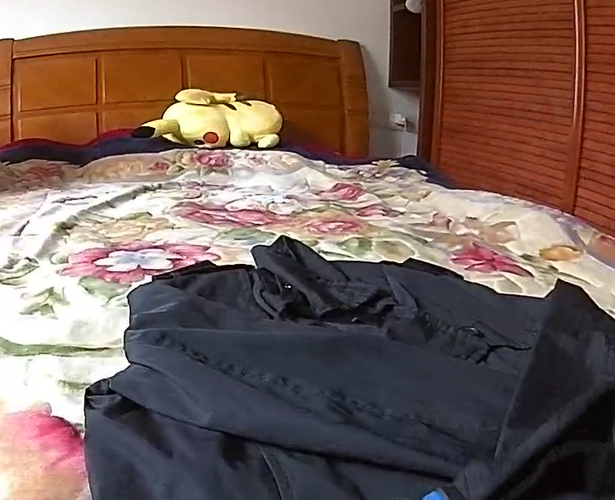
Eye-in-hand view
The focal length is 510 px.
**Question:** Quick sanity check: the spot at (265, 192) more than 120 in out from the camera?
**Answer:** No.

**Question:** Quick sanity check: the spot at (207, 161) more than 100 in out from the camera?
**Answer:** No.

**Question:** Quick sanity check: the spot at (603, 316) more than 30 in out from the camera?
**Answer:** No.

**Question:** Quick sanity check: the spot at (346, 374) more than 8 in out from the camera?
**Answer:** Yes.

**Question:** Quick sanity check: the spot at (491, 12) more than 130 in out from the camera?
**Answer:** No.

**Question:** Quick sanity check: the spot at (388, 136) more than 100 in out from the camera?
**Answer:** No.

